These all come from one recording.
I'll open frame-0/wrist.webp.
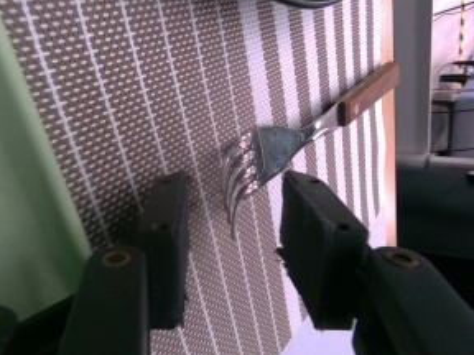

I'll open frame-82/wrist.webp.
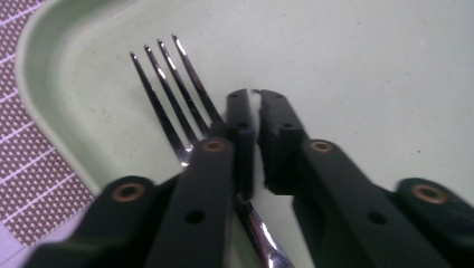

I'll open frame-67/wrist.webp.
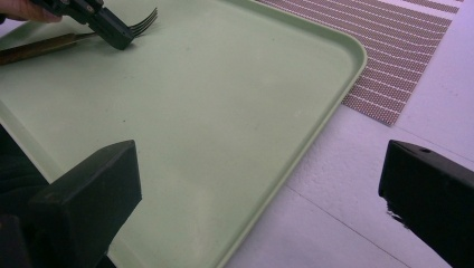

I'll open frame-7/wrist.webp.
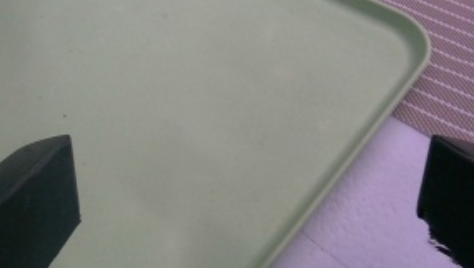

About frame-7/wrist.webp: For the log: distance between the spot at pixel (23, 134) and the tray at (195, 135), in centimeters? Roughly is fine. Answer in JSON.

{"result_cm": 11}

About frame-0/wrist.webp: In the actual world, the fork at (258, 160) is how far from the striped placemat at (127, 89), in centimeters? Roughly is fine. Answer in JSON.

{"result_cm": 7}

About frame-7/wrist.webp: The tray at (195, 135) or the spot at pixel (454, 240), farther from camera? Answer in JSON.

{"result": "tray at (195, 135)"}

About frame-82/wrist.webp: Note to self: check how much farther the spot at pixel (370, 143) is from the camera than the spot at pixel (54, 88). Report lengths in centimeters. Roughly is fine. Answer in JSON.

{"result_cm": 3}

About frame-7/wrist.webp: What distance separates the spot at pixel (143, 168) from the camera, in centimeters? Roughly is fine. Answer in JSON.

{"result_cm": 20}

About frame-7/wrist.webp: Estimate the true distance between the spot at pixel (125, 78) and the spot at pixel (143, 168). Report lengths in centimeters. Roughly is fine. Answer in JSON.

{"result_cm": 7}

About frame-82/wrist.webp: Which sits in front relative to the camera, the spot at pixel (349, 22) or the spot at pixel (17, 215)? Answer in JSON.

{"result": "spot at pixel (17, 215)"}

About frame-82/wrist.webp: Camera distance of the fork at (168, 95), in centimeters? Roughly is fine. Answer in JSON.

{"result_cm": 10}

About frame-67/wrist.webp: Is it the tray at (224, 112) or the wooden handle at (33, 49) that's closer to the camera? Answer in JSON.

{"result": "tray"}

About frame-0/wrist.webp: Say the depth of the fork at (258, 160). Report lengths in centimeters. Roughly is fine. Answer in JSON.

{"result_cm": 15}

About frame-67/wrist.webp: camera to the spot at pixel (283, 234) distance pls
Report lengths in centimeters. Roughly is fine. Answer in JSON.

{"result_cm": 16}

